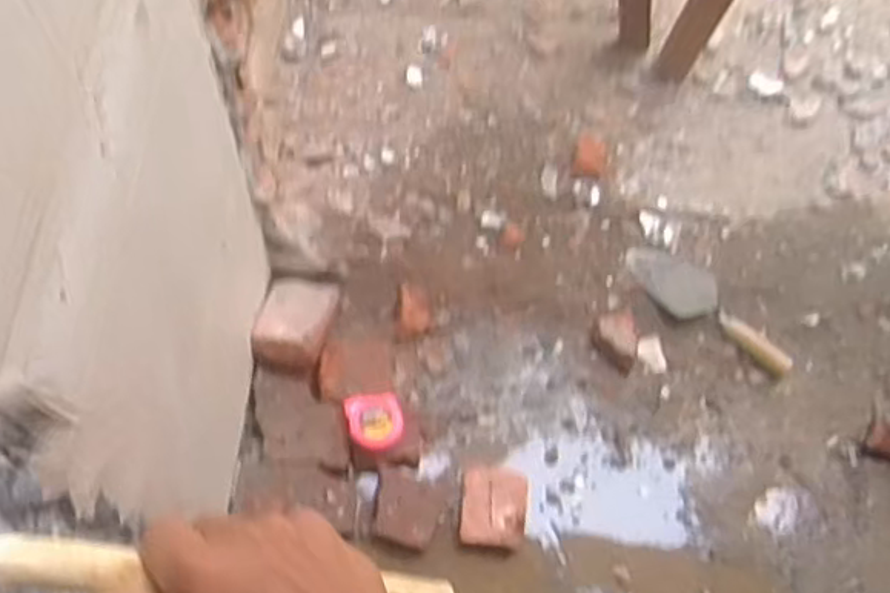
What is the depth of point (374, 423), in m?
1.420
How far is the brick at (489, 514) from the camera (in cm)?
143.8
